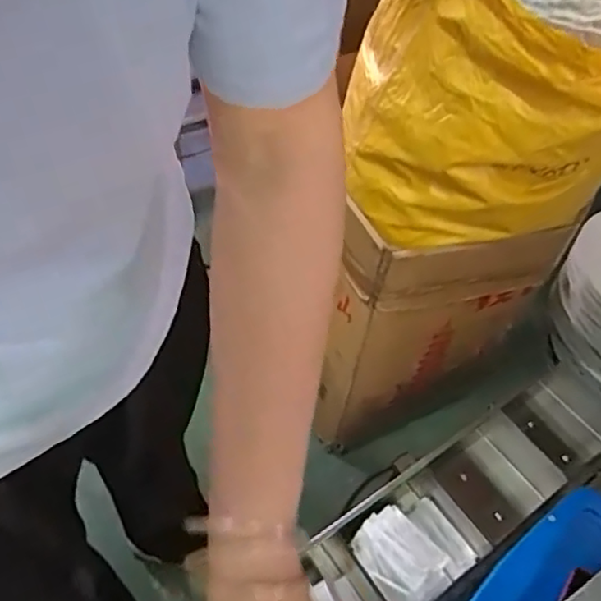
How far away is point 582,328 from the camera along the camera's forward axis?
1.26 m

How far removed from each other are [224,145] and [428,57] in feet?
1.64

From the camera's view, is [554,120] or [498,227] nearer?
[554,120]

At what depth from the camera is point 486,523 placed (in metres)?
0.91

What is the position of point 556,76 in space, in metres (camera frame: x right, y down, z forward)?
(0.266, -0.233, 0.621)

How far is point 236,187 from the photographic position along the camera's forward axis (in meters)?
0.32

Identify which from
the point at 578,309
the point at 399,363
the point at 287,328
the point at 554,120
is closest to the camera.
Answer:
the point at 287,328

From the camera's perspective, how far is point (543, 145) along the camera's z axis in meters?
0.70

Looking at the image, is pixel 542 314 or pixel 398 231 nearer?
pixel 398 231

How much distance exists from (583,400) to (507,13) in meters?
0.64

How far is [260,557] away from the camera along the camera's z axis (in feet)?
0.93

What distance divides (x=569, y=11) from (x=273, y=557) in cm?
73.9

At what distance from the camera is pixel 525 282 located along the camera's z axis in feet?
3.04

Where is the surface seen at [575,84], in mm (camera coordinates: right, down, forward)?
(290, -228, 629)

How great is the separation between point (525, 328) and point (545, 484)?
0.66 metres

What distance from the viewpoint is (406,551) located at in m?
0.77

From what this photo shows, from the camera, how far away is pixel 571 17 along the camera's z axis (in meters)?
0.73

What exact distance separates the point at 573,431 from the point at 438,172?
527 millimetres

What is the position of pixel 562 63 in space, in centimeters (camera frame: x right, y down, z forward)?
(26.6, -24.1, 60.6)

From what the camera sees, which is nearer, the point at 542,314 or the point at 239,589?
the point at 239,589

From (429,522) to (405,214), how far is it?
0.42 m

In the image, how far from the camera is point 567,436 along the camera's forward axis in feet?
3.37

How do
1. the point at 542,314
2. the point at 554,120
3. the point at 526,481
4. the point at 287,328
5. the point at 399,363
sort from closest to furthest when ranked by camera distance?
the point at 287,328
the point at 554,120
the point at 526,481
the point at 399,363
the point at 542,314
